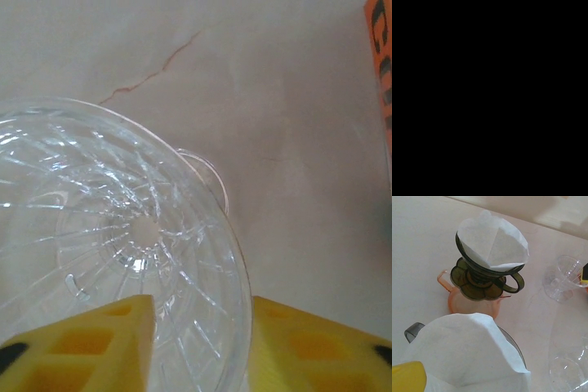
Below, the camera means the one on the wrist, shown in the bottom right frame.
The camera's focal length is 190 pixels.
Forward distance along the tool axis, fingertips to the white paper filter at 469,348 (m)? 0.080 m
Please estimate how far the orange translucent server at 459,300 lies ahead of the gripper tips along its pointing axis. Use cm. 26.7 cm
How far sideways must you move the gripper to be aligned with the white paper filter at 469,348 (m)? left 0.050 m
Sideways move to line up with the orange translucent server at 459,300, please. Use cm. left 11.8 cm
